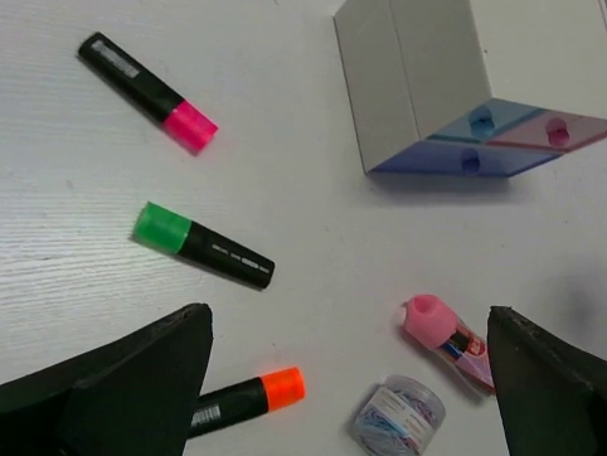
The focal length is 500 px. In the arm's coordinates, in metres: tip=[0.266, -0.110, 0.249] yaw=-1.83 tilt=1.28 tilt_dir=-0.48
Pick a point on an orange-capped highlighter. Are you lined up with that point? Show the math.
Orange-capped highlighter: at (243, 401)
Where the gripper would land if it went straight down: (149, 373)
Gap right in the picture ≈ 0.062 m
Gap up in the picture ≈ -0.017 m
Picture right, in the arm's axes = (cos(yaw), sin(yaw)) = (cos(-1.83), sin(-1.83)) = (-0.256, -0.967)
Picture up, in the arm's axes = (-sin(yaw), cos(yaw)) = (0.967, -0.256)
Move = gap right × picture right + gap up × picture up = 0.062 × (-0.256, -0.967) + (-0.017) × (0.967, -0.256) = (-0.032, -0.056) m
Target = tip + move = (0.266, -0.110) + (-0.032, -0.056) = (0.234, -0.166) m
Length of the move = √((-0.032)² + (-0.056)²) = 0.064 m
Lined up (within 0.02 m)? 0.064 ≥ 0.02, so no
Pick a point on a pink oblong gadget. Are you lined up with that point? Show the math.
Pink oblong gadget: at (433, 324)
Where the gripper would land if it went straight down: (149, 373)
Gap right in the picture ≈ 0.229 m
Gap up in the picture ≈ 0.054 m
Picture right, in the arm's axes = (cos(yaw), sin(yaw)) = (cos(-1.83), sin(-1.83)) = (-0.256, -0.967)
Picture up, in the arm's axes = (-sin(yaw), cos(yaw)) = (0.967, -0.256)
Move = gap right × picture right + gap up × picture up = 0.229 × (-0.256, -0.967) + 0.054 × (0.967, -0.256) = (-0.006, -0.235) m
Target = tip + move = (0.266, -0.110) + (-0.006, -0.235) = (0.260, -0.345) m
Length of the move = √((-0.006)² + (-0.235)²) = 0.235 m
Lined up (within 0.02 m)? 0.235 ≥ 0.02, so no
